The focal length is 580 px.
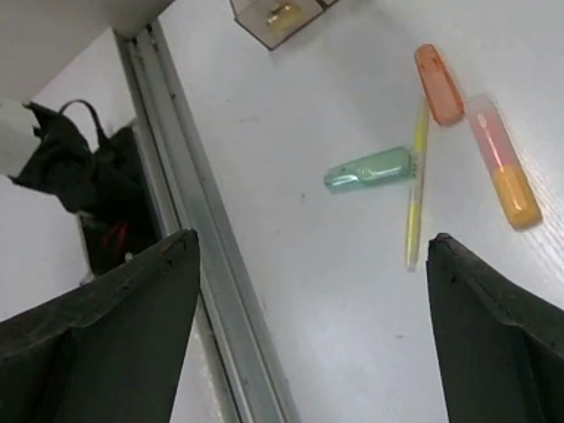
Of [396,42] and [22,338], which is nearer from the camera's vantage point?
[22,338]

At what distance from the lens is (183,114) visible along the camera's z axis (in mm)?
698

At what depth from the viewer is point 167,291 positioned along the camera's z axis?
4.94 inches

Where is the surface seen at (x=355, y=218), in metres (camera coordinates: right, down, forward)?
(0.066, 0.006, 0.512)

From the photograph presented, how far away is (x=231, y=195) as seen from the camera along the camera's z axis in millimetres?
608

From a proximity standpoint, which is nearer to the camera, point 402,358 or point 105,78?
point 402,358

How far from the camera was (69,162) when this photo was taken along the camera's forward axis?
1.940 feet

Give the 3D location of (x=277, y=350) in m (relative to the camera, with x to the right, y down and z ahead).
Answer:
(-0.003, 0.121, 0.519)

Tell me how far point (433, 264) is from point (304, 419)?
0.38 metres

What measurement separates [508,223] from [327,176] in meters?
0.17

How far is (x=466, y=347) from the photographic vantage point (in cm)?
10.4

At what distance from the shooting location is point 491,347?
0.286 ft

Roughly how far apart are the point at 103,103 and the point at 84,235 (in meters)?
0.18

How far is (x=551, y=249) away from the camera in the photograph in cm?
40.7

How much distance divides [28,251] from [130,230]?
0.654ft

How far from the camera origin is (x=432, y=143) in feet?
1.60

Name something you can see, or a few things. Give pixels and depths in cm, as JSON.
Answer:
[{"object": "green cap", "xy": [368, 170], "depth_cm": 50.5}]

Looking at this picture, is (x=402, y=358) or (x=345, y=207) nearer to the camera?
(x=402, y=358)
